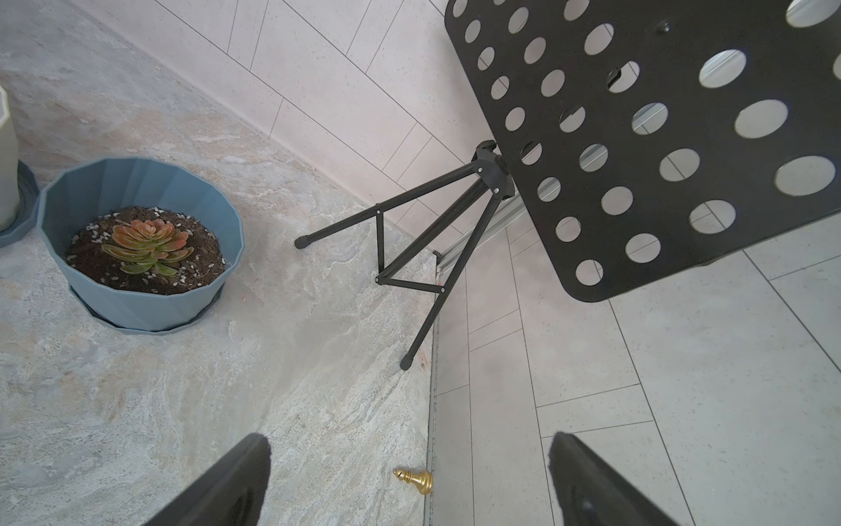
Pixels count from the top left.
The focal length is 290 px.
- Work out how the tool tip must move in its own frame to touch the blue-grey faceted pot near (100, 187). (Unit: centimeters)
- left by 28.9 centimetres / up by 3.8 centimetres / forward by 21.7 centimetres
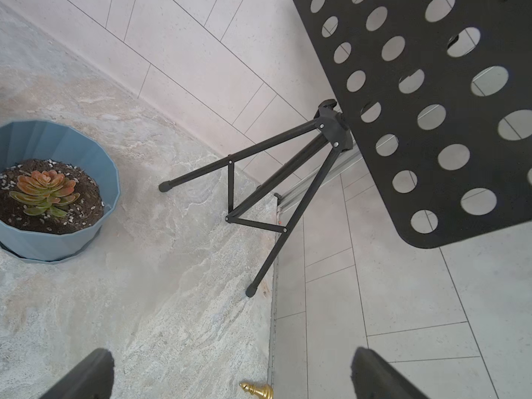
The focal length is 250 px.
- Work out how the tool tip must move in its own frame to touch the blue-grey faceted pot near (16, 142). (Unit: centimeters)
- left by 25.4 centimetres / up by 3.1 centimetres / forward by 23.6 centimetres
